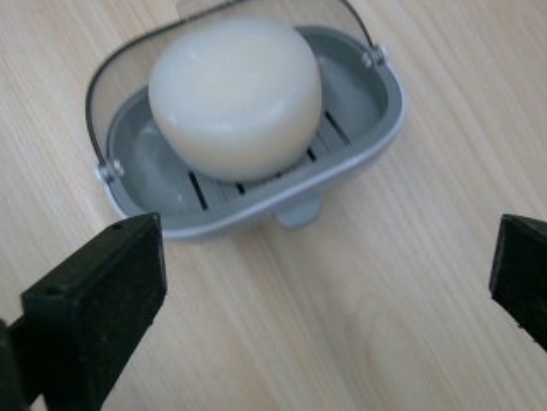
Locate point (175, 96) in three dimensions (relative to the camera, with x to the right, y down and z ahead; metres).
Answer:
(-0.039, -0.043, 0.148)

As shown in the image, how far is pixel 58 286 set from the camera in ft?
0.207

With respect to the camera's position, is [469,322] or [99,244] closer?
[99,244]

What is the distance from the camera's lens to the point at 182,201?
0.556ft

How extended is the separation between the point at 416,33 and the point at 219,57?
0.129 m

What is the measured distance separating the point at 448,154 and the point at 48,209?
0.715 feet

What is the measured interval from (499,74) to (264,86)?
156 millimetres

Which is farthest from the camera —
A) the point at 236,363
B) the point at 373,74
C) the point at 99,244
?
the point at 236,363

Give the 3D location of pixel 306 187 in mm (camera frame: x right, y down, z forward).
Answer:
(13, -7, 148)

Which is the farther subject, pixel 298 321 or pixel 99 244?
pixel 298 321

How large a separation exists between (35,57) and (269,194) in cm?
15.2

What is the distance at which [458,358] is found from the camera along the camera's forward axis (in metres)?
0.201

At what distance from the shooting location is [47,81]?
0.200 meters

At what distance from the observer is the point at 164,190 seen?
6.72 inches

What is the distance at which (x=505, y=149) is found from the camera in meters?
0.209

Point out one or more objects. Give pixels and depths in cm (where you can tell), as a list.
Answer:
- white round soap (235, 95): 14.5 cm
- grey soap dish (368, 120)

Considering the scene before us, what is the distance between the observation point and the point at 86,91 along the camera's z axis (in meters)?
0.200

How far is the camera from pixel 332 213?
20.2 cm
